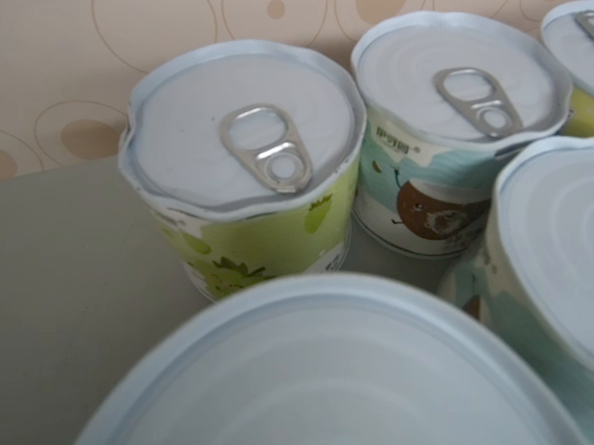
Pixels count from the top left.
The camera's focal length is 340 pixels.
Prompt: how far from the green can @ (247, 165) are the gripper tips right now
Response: About 0.062 meters.

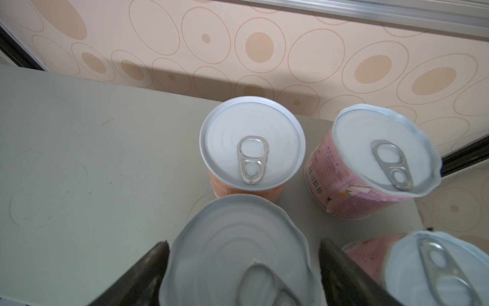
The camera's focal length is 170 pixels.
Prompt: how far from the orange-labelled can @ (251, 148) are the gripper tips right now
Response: About 0.058 meters.

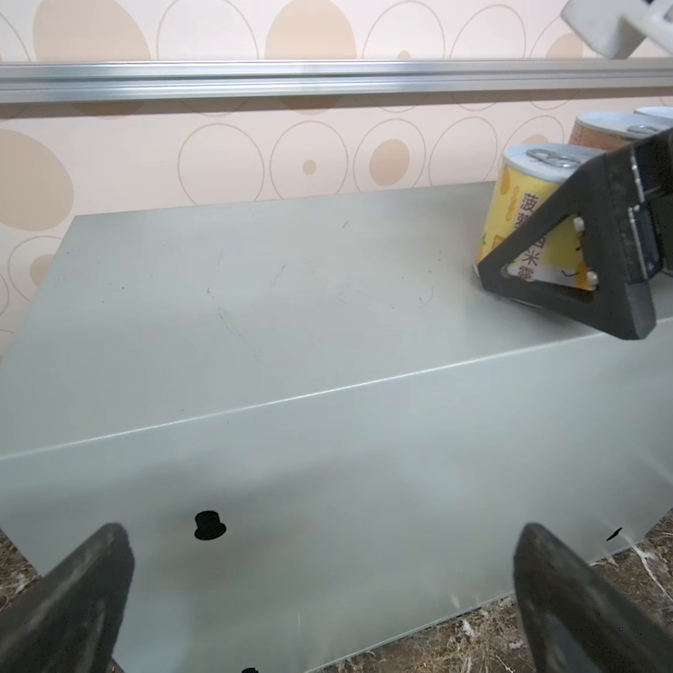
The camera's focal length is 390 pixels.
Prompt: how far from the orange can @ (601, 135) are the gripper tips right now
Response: About 0.310 meters.

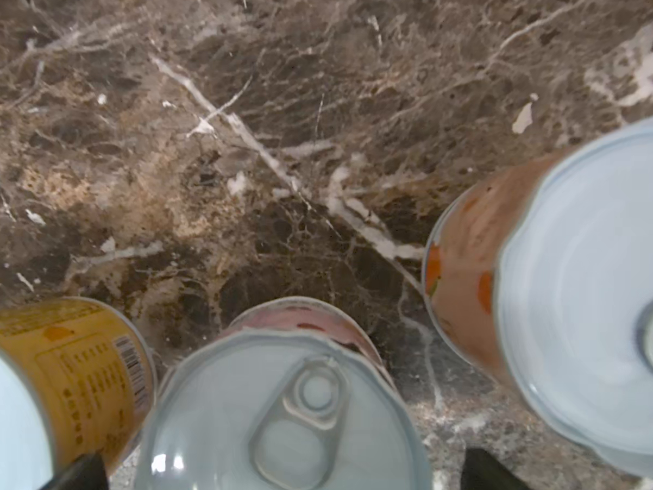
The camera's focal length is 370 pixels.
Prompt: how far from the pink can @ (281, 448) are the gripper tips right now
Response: About 0.014 meters.

